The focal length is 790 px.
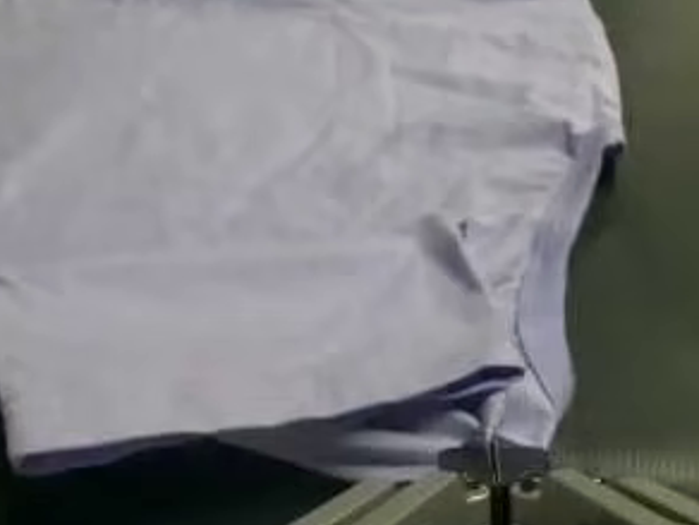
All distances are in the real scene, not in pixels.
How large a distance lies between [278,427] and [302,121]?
0.468 feet

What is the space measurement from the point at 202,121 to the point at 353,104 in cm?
6.6

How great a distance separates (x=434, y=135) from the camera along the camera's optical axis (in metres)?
0.326

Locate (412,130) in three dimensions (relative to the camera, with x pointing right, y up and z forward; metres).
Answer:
(0.027, 0.055, 0.331)

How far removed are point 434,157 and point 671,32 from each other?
14.9 centimetres

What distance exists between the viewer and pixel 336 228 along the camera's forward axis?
30.1 centimetres

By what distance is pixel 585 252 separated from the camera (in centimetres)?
29.1

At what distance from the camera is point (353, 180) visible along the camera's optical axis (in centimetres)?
31.7

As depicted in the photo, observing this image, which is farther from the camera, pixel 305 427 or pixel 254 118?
pixel 254 118

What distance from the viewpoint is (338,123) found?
1.116ft

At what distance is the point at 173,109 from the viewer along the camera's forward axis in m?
0.363

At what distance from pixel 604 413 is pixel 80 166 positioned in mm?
233

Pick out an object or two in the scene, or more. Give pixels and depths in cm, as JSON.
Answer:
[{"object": "T-shirt", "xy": [235, 178], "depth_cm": 32.8}]

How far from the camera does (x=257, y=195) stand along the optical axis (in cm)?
31.9

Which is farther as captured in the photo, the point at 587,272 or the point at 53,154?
the point at 53,154

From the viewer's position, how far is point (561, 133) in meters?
0.318

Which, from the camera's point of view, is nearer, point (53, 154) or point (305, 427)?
point (305, 427)

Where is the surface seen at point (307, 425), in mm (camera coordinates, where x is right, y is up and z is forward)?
(-13, -52, 258)
